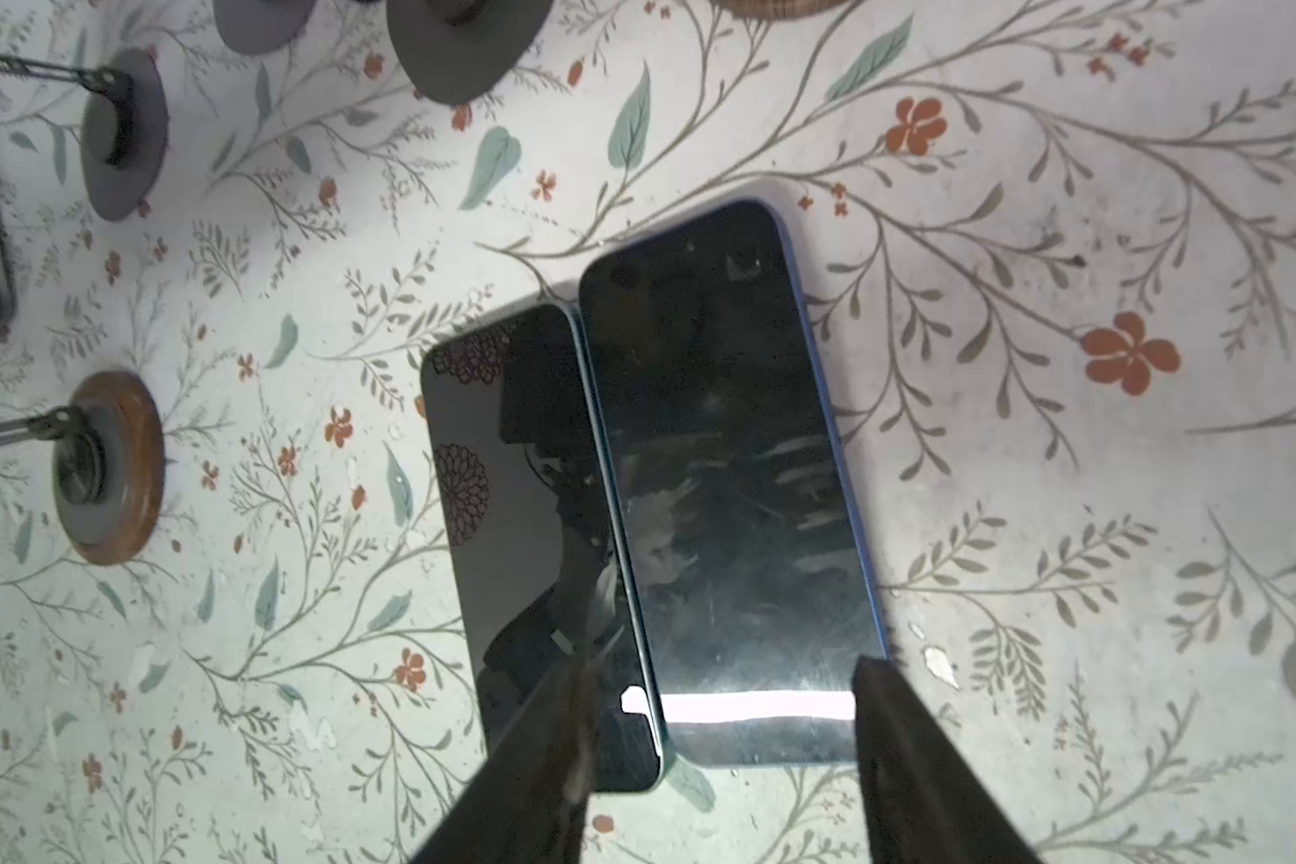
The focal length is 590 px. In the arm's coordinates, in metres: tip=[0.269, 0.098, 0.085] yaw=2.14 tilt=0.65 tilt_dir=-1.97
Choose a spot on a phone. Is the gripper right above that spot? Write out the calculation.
Phone: at (750, 570)
Where the gripper would land: (829, 577)
Error right in the picture ≈ -0.023 m
Error up in the picture ≈ -0.001 m
Picture right, in the arm's axes = (cos(yaw), sin(yaw)) = (cos(2.14), sin(2.14)) = (-0.539, 0.842)
Picture up, in the arm's axes = (-sin(yaw), cos(yaw)) = (-0.842, -0.539)
Move = error right × picture right + error up × picture up = -0.023 × (-0.539, 0.842) + (-0.001) × (-0.842, -0.539) = (0.013, -0.019) m
New position = tip + move = (0.269, 0.098) + (0.013, -0.019) = (0.282, 0.079) m
Distance to move = √(0.013² + (-0.019)²) = 0.023 m
Lined up (within 0.02 m)? 0.023 ≥ 0.02, so no
